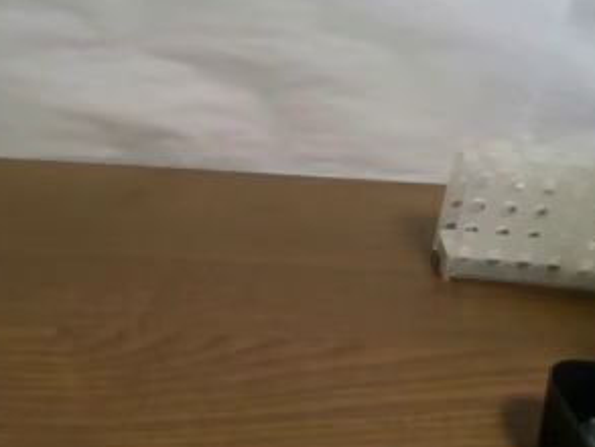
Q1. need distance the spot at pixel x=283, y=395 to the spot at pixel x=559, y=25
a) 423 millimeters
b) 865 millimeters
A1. a

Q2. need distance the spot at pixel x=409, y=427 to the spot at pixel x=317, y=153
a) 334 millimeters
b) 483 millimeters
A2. a

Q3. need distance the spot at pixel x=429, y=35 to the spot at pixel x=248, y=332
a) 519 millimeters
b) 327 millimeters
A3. b

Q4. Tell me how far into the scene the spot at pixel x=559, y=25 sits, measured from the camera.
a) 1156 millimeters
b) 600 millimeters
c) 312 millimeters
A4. b

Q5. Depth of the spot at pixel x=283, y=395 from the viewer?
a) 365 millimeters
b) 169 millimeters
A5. a

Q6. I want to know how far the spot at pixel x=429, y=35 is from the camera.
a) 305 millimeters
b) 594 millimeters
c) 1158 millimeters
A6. b

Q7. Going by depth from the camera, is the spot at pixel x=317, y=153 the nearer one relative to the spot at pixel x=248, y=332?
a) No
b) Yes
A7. a

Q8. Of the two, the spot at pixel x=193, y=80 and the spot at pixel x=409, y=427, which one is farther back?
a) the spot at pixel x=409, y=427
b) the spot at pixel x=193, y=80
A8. b

